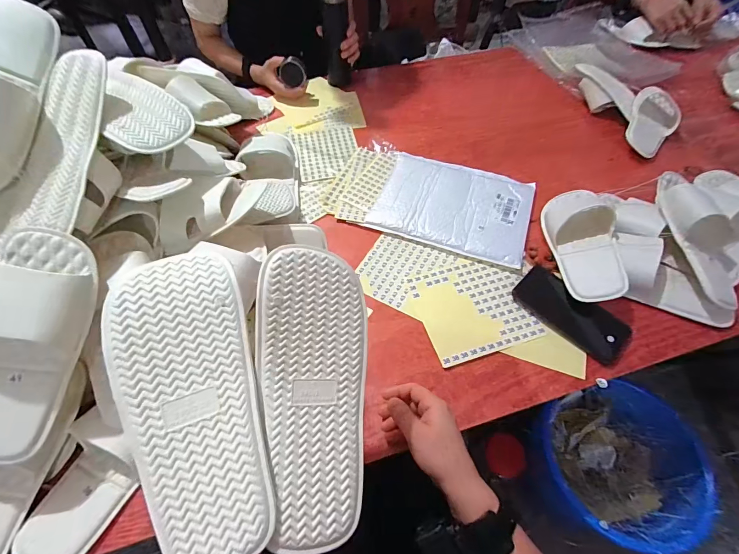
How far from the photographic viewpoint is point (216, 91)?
669mm

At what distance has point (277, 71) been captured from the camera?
0.814 metres

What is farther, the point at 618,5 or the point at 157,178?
the point at 618,5

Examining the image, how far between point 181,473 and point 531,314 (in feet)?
1.582

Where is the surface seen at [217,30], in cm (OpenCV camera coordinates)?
(-38.4, -62.4, 88.6)

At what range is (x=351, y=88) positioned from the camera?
2.965 feet

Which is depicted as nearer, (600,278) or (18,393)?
(18,393)

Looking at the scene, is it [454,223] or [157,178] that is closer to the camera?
[157,178]

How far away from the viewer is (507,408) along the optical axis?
0.457m

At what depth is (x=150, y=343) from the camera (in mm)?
261

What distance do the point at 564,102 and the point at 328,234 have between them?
2.192 feet

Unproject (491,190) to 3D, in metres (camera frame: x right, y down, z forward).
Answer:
(0.230, -0.163, 0.661)

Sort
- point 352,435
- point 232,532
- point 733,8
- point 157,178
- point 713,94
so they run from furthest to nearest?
point 733,8 → point 713,94 → point 157,178 → point 352,435 → point 232,532

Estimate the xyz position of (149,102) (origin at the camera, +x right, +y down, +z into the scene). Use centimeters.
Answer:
(-29.4, -23.4, 46.9)

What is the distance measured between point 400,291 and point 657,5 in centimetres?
112.4

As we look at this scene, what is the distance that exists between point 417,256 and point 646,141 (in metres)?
0.563

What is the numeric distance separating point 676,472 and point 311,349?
0.788 meters

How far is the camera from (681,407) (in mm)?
995

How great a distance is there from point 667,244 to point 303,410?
1.967 ft

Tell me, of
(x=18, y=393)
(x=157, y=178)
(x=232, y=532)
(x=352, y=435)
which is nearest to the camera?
(x=232, y=532)

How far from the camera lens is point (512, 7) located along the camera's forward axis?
1409 mm

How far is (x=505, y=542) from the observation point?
333 mm

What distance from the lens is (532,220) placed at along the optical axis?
24.95 inches
